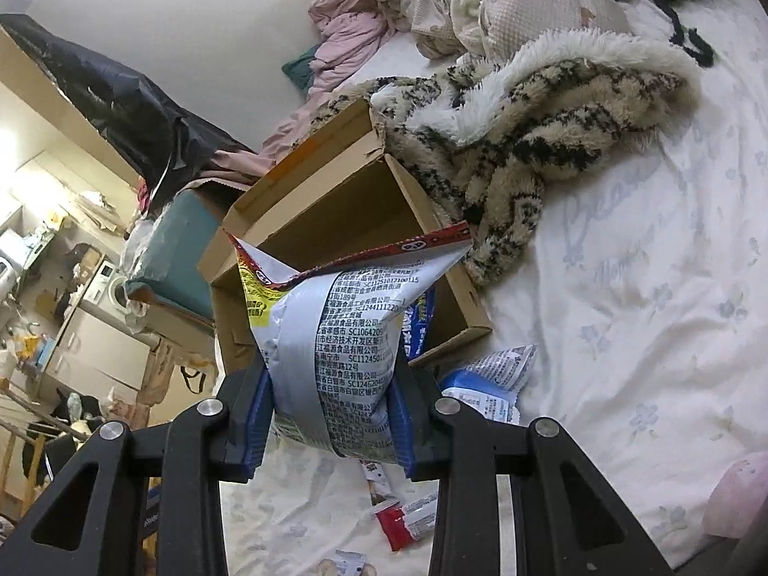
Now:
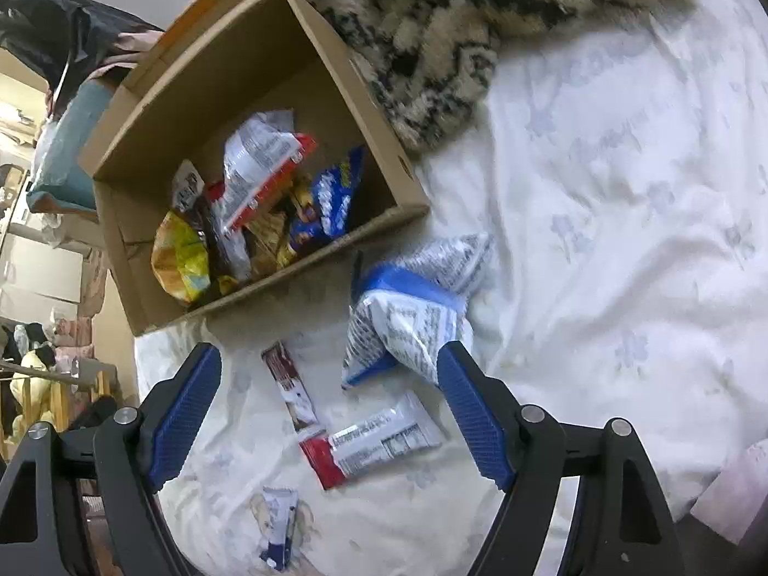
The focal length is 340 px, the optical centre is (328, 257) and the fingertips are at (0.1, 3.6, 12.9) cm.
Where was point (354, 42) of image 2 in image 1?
[435, 195]
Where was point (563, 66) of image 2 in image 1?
[591, 202]
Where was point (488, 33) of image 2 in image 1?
[535, 184]
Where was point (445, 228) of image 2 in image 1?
[502, 344]
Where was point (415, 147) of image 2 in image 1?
[481, 282]
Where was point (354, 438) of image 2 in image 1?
[424, 505]
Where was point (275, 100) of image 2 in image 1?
[374, 240]
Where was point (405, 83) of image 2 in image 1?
[474, 230]
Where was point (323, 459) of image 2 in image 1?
[395, 525]
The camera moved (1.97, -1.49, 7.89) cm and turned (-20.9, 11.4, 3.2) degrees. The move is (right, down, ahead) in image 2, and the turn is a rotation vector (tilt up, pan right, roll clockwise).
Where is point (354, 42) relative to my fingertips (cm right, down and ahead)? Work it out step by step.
Match in image 1: (435, 195)
Lens distortion: too large to triangulate
Depth by eye ≈ 26.3 cm
Right of the camera ≈ 2.3 cm
Down from the camera ≈ -19.5 cm
From the fingertips = (right, down, depth) - fingertips = (2.3, -19.5, 26.3) - (0.1, 3.6, 12.9) = (2.2, -23.1, 13.4) cm
Between the fingers? no
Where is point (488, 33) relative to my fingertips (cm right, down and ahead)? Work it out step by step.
Match in image 1: (535, 184)
Lens distortion: large, but it has little effect on this depth
Without the rotation = (535, 184) rotated by (20.9, -11.4, -3.2) degrees = (467, 41)
Disparity in x = 467 - 488 = -21 px
Pixels from centre = 467 - 328 = 139 px
Depth = (focal length · move right - pixels from centre · move ahead) / disparity = (340 · 1.97 - 139 · 7.89) / (-21) = (669.8 - 1096.71) / (-21) = -426.91 / (-21) = 20.3 cm
Right of the camera ≈ 12.7 cm
Down from the camera ≈ -17.7 cm
From the fingertips = (right, down, depth) - fingertips = (12.7, -17.7, 20.3) - (0.1, 3.6, 12.9) = (12.6, -21.3, 7.4) cm
Between the fingers? no
